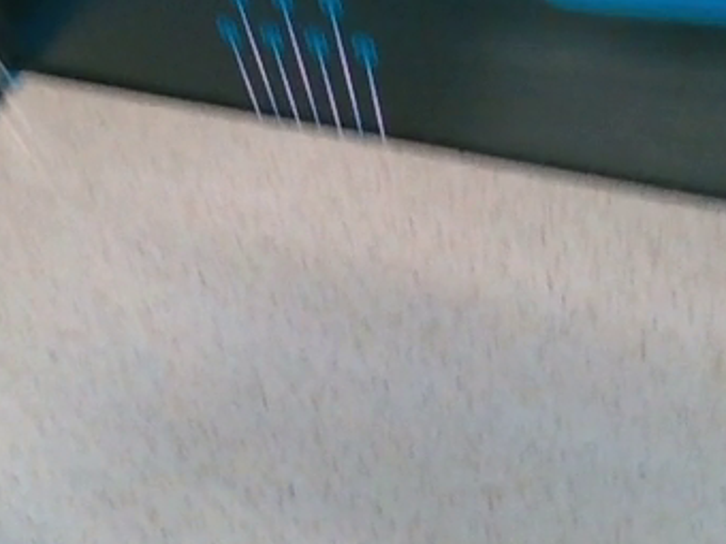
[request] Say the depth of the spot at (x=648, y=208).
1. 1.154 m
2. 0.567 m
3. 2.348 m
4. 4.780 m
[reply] 2
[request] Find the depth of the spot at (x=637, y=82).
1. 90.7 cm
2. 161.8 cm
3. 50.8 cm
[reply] 3
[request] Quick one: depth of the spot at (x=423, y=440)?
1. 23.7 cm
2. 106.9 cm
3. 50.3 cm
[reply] 3
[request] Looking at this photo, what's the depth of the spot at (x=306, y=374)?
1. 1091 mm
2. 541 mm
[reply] 2
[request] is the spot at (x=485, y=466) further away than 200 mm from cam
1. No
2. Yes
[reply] 2
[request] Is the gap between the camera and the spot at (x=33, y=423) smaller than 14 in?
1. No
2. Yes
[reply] 1
